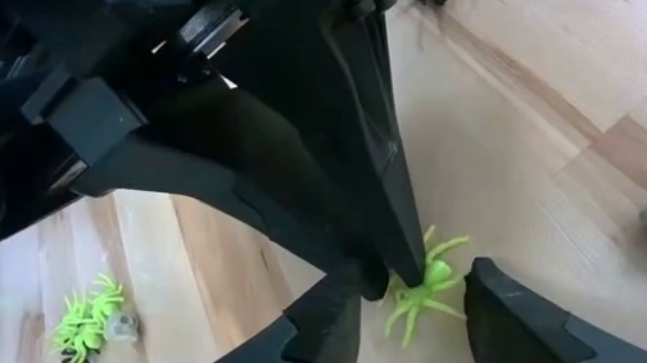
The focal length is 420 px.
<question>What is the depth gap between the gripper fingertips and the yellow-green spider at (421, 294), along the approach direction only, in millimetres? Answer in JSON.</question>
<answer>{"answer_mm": 5}</answer>
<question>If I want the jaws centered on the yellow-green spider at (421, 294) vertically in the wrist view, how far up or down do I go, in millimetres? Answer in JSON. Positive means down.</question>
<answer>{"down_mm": 7}</answer>
